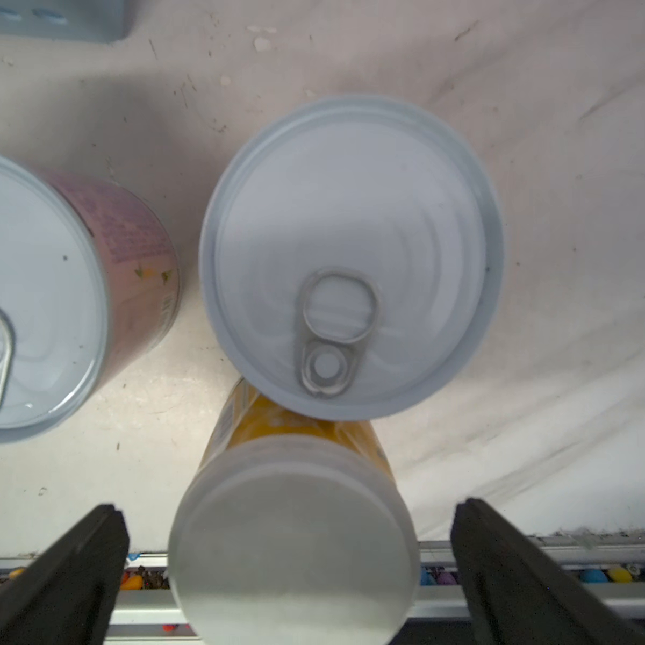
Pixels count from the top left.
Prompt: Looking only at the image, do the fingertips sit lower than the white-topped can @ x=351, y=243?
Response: Yes.

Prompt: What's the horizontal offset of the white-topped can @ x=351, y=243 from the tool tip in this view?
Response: Lining my fingers up with the white-topped can @ x=351, y=243 takes a sideways move of 1.6 cm to the right.

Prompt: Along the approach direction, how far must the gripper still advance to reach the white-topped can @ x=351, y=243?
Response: The along-axis distance from the fingertips to the white-topped can @ x=351, y=243 works out to 2.7 cm.

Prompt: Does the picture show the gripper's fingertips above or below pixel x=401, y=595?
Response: The gripper's fingertips appear above pixel x=401, y=595 in the picture.

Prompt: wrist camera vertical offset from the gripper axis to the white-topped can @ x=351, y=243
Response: The up/down offset of the white-topped can @ x=351, y=243 from the tool axis, in the gripper's own frame, is 6.2 cm up.

